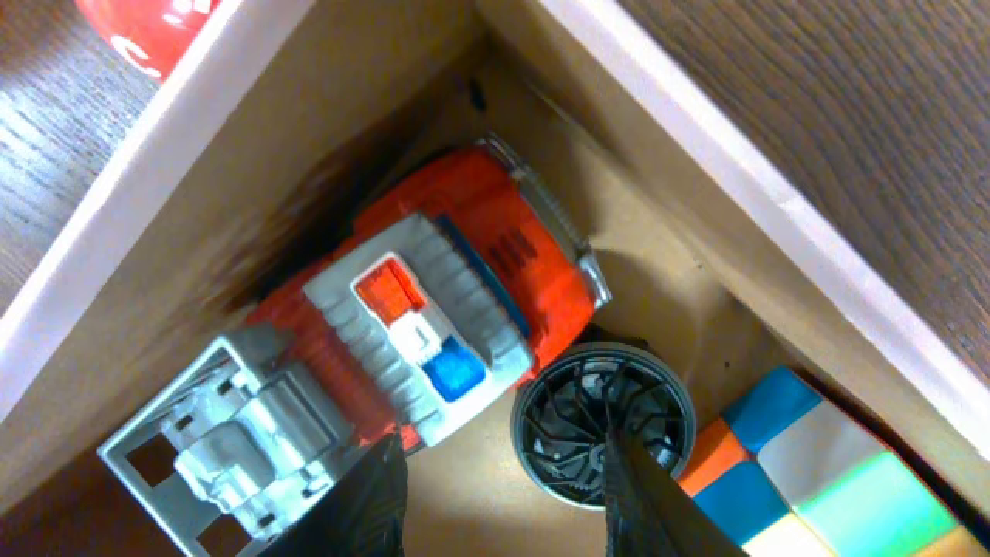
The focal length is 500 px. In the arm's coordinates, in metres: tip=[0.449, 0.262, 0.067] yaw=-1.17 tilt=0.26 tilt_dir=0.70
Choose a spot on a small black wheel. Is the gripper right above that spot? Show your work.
Small black wheel: pixel (610, 381)
Going straight down, the gripper lands at: (509, 343)
Gap right in the picture ≈ 0.030 m
Gap up in the picture ≈ -0.002 m
Picture right, in the arm's axes = (cos(yaw), sin(yaw)) = (cos(-1.17), sin(-1.17)) = (0.390, -0.921)
Picture up, in the arm's axes = (-sin(yaw), cos(yaw)) = (0.921, 0.390)
Move = gap right × picture right + gap up × picture up = 0.030 × (0.390, -0.921) + (-0.002) × (0.921, 0.390) = (0.010, -0.028) m
New position = tip + move = (0.449, 0.262) + (0.010, -0.028) = (0.459, 0.234) m
Length of the move = √(0.010² + (-0.028)²) = 0.030 m
Lined up (within 0.02 m)? 0.030 ≥ 0.02, so no
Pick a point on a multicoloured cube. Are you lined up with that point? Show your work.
Multicoloured cube: pixel (806, 489)
Going straight down, the gripper lands at: (509, 343)
Gap right in the picture ≈ 0.073 m
Gap up in the picture ≈ -0.018 m
Picture right, in the arm's axes = (cos(yaw), sin(yaw)) = (cos(-1.17), sin(-1.17)) = (0.390, -0.921)
Picture up, in the arm's axes = (-sin(yaw), cos(yaw)) = (0.921, 0.390)
Move = gap right × picture right + gap up × picture up = 0.073 × (0.390, -0.921) + (-0.018) × (0.921, 0.390) = (0.012, -0.074) m
New position = tip + move = (0.449, 0.262) + (0.012, -0.074) = (0.461, 0.188) m
Length of the move = √(0.012² + (-0.074)²) = 0.075 m
Lined up (within 0.02 m)? 0.075 ≥ 0.02, so no
